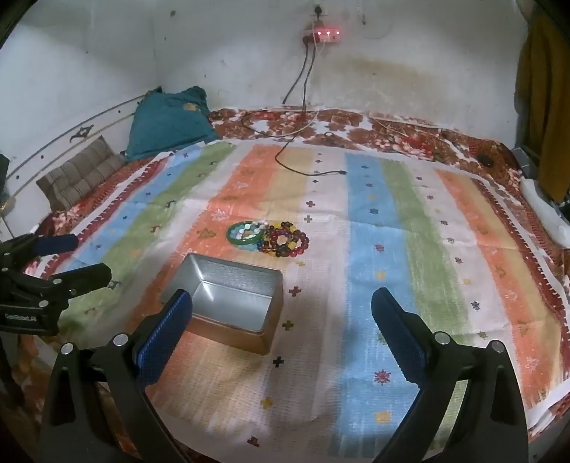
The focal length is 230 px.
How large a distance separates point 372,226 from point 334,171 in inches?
9.62

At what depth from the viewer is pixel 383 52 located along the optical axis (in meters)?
0.702

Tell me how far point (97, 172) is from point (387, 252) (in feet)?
3.161

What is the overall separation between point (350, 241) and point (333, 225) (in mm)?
51

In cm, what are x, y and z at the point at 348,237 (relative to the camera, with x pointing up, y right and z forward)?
(-1.1, 11.7, 40.3)

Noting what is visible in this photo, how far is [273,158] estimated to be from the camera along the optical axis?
0.675m

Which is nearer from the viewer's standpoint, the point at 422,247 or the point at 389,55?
the point at 422,247

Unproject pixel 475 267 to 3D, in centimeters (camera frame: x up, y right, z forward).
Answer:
(-7.4, 38.8, 33.6)

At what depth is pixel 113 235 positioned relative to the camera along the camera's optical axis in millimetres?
421

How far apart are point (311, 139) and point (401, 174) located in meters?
0.362

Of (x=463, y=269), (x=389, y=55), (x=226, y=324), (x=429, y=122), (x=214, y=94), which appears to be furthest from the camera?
(x=214, y=94)

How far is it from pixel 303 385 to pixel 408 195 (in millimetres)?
505

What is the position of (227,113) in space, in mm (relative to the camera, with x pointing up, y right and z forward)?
(586, -289, 997)

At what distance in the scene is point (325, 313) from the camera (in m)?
0.294

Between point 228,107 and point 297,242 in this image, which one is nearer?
point 297,242

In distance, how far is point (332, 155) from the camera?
68.7 centimetres

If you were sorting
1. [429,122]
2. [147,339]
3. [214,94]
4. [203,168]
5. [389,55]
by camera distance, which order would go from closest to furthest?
[147,339]
[203,168]
[389,55]
[429,122]
[214,94]

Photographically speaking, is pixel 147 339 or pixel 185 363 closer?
pixel 147 339

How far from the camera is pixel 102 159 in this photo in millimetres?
664

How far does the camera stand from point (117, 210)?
49.8 centimetres

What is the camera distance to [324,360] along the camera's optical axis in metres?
0.242

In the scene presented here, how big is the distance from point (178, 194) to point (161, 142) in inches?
16.66

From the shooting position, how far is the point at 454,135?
0.793 meters
